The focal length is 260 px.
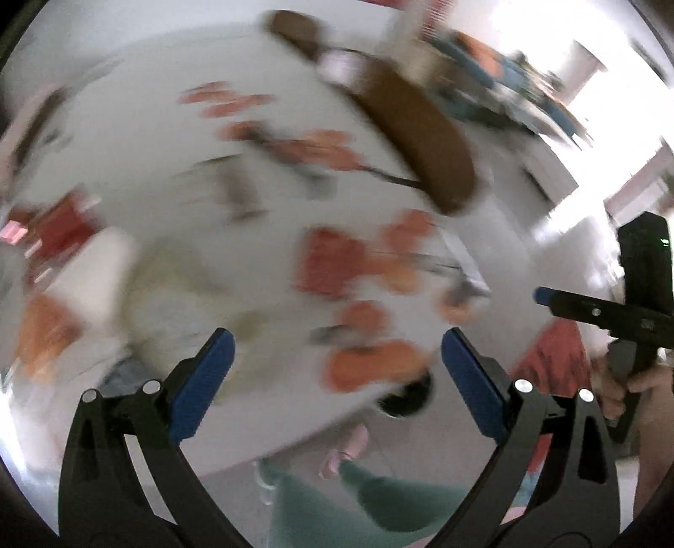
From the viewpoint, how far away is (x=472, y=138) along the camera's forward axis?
81.07 inches

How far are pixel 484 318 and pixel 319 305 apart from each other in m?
1.232

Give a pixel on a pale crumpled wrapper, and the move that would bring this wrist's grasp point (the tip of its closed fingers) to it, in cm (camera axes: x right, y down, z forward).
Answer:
(181,274), offset (-16.4, -2.3, 10.6)

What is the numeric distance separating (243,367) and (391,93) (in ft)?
1.671

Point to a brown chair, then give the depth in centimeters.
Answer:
(413, 127), 40.4 centimeters

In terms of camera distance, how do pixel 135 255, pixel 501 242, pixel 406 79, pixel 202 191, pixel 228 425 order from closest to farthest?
1. pixel 228 425
2. pixel 135 255
3. pixel 202 191
4. pixel 406 79
5. pixel 501 242

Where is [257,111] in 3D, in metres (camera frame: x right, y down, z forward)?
(-0.139, -0.261, 0.377)

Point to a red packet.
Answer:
(63, 236)

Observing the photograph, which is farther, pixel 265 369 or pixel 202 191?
pixel 202 191

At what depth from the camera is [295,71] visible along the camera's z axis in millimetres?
475

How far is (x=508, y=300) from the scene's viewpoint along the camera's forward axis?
128.0 centimetres

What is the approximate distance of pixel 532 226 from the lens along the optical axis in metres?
1.707

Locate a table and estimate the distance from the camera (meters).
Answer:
(151, 141), 0.302 meters

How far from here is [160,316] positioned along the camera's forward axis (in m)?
0.212

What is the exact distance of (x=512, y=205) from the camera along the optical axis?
173.2cm

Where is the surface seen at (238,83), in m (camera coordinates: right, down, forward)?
(-0.207, -0.373, 0.413)

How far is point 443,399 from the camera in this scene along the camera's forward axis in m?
0.946

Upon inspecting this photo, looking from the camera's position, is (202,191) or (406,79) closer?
(202,191)

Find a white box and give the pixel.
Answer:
[97, 270]

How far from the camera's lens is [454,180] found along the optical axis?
1.137 feet

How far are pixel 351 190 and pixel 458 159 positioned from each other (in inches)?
6.92

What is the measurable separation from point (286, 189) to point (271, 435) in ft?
0.912
